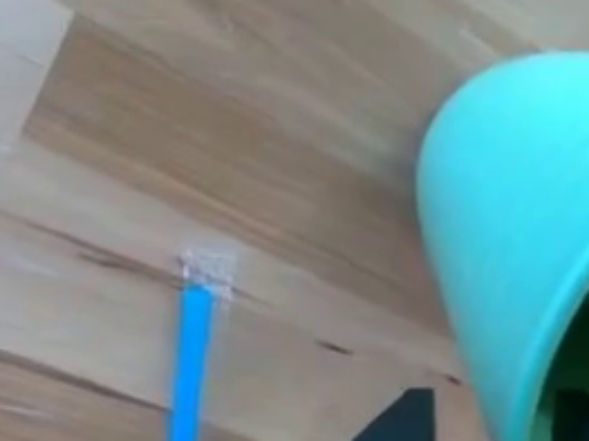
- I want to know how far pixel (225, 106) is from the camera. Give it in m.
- 0.182 metres.
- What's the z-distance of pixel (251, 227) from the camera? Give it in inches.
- 7.6 inches.
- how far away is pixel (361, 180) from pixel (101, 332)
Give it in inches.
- 3.1 inches.
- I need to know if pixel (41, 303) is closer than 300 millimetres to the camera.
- Yes.
